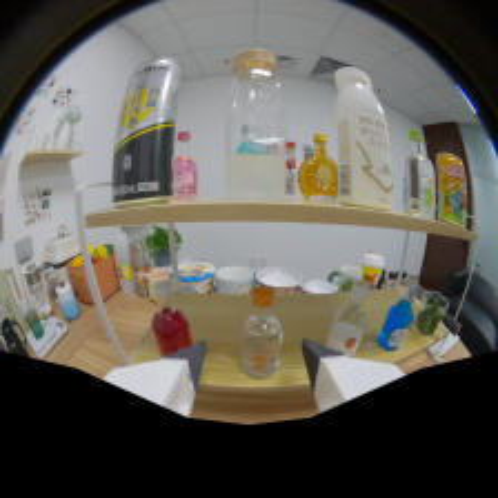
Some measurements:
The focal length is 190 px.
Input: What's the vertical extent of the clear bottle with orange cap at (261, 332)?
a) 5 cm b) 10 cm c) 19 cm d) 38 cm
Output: b)
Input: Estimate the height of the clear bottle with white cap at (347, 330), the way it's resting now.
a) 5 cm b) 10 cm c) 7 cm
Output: b)
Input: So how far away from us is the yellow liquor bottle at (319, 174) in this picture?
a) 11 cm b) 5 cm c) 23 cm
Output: c)
